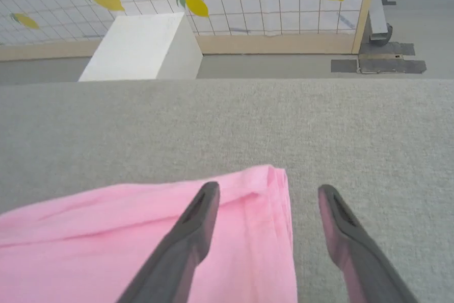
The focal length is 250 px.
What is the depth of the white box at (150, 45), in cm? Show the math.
Actual size ≈ 26.5 cm
Edge pixels: (97, 47), (198, 45)
Size in pixels = √((198 − 97)² + (47 − 45)²) = 101 px
Distance = focal length × actual size ÷ size in pixels = 250 × 26.5 ÷ 101 = 65.6 cm
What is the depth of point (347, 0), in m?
0.580
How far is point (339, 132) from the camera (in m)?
0.203
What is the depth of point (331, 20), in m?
0.629
